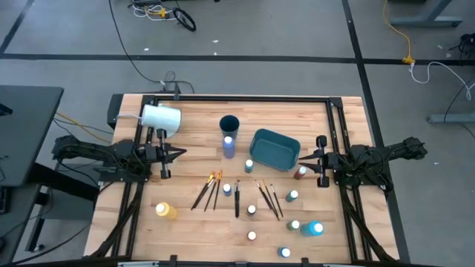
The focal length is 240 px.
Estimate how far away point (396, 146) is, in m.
0.868
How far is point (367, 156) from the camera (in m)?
0.769
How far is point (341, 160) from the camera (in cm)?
84.0
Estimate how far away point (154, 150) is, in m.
0.787
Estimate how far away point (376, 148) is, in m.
0.863
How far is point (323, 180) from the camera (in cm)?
82.3
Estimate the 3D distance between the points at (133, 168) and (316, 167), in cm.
68.7
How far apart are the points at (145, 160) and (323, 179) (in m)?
0.628
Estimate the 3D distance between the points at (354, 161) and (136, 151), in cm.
73.6
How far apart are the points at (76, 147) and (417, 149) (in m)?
1.239
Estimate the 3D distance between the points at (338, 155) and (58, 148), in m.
1.036
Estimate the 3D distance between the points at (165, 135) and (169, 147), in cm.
7.2
